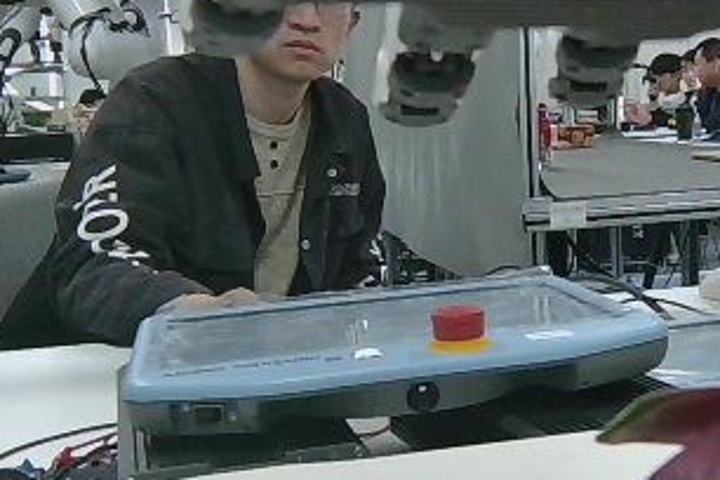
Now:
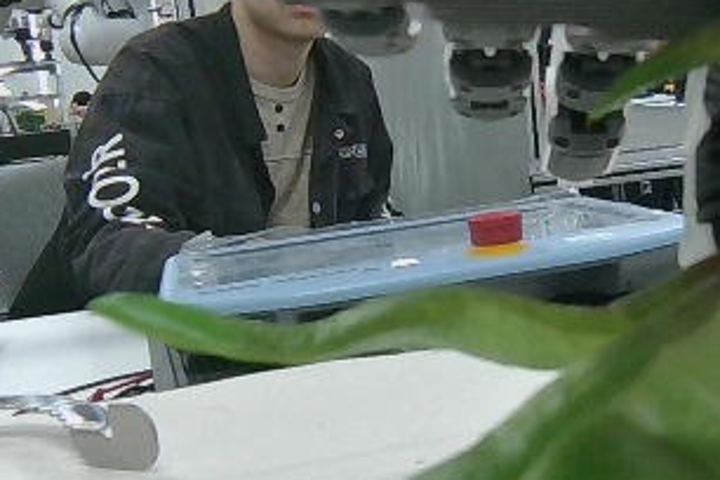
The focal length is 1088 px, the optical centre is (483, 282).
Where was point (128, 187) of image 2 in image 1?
[117, 220]
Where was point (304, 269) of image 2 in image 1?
[271, 349]
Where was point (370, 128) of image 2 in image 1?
[363, 167]
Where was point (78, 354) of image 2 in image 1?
[53, 396]
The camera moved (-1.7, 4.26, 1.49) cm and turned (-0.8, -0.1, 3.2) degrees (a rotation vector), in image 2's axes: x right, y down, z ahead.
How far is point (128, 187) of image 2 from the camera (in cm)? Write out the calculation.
Same point in image 1: (117, 220)
Lens distortion: small
Without the rotation = (117, 220) rotated by (0.8, 0.1, -3.2) degrees = (116, 225)
Parallax in y = 225 − 187 = 38 px
Pixels from centre = 225 − 282 = -57 px
Depth = (focal length × move down − pixels from centre × move ahead) ÷ parallax = (1088 × 4.26 − (-57) × 1.49) ÷ 38 = (4634.88 − (-84.93)) ÷ 38 = 4719.81 ÷ 38 = 124.2 cm
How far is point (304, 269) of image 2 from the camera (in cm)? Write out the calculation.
Same point in image 1: (271, 349)
Lens distortion: small
Without the rotation = (271, 349) rotated by (0.8, 0.1, -3.2) degrees = (277, 345)
Parallax in y = 345 − 269 = 76 px
Pixels from centre = 345 − 282 = 63 px
Depth = (focal length × move down − pixels from centre × move ahead) ÷ parallax = (1088 × 4.26 − 63 × 1.49) ÷ 76 = (4634.88 − 93.87) ÷ 76 = 4541.01 ÷ 76 = 59.8 cm
